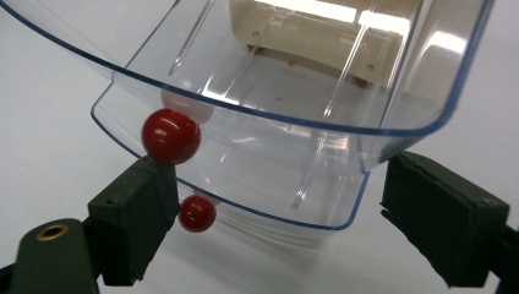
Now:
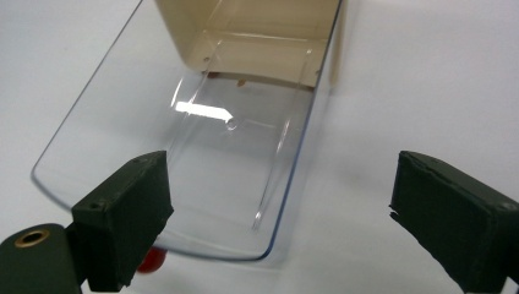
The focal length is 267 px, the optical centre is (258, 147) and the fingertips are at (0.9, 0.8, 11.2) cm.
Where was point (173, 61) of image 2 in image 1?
[222, 30]
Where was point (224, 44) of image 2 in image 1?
[276, 22]
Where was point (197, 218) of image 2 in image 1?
[237, 188]
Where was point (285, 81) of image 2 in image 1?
[336, 69]
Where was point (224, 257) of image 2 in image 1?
[262, 230]
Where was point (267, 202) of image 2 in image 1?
[308, 184]
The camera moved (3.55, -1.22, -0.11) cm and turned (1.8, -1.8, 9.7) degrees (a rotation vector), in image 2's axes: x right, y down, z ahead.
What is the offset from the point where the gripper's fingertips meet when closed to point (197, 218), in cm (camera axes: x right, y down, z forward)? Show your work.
Same point in image 1: (237, 188)
Lens distortion: small
With the camera's turn undone = (237, 188) rotated by (-1.8, 1.8, -9.7) degrees = (253, 199)
Shift in x = 253 - 197 = 56 px
Pixels from centre = 253 - 258 = -5 px
Depth = (focal length * move right - pixels from centre * move ahead) / shift = (267 * 3.55 - (-5) * (-0.11)) / 56 = (947.85 - 0.55) / 56 = 947.3 / 56 = 16.9 cm
Right of the camera = (x - centre x) * depth / focal length = (197 - 258) * 16.9 / 267 = -3.9 cm
Down from the camera = (y - centre y) * depth / focal length = (218 - 147) * 16.9 / 267 = 4.5 cm
Offset = (right, down, depth) - fingertips = (-3.9, 4.5, 16.9) - (0.9, 0.8, 11.2) = (-4.8, 3.7, 5.7) cm
Is that point where the fingertips would close? no
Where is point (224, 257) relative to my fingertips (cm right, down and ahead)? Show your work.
Same point in image 1: (262, 230)
Lens distortion: small
With the camera's turn undone = (262, 230) rotated by (-1.8, 1.8, -9.7) degrees = (285, 237)
Shift in x = 285 - 224 = 61 px
Pixels from centre = 285 - 258 = 27 px
Depth = (focal length * move right - pixels from centre * move ahead) / shift = (267 * 3.55 - 27 * (-0.11)) / 61 = (947.85 - (-2.97)) / 61 = 950.82 / 61 = 15.6 cm
Right of the camera = (x - centre x) * depth / focal length = (224 - 258) * 15.6 / 267 = -2.0 cm
Down from the camera = (y - centre y) * depth / focal length = (257 - 147) * 15.6 / 267 = 6.4 cm
Offset = (right, down, depth) - fingertips = (-2.0, 6.4, 15.6) - (0.9, 0.8, 11.2) = (-2.9, 5.6, 4.4) cm
Is that point where the fingertips would close? no
